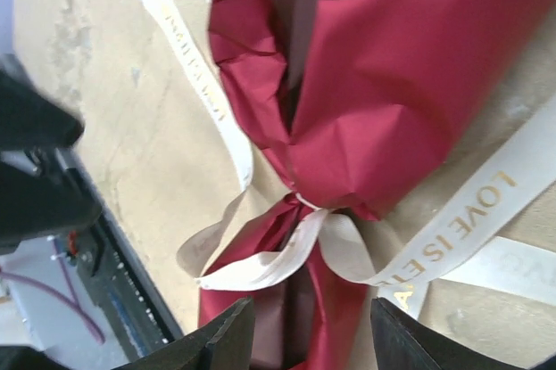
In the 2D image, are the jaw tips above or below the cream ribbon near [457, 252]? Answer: below
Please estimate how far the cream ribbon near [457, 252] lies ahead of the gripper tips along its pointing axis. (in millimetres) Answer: 43
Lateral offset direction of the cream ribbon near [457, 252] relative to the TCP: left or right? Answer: right
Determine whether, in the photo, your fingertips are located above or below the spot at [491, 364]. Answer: above
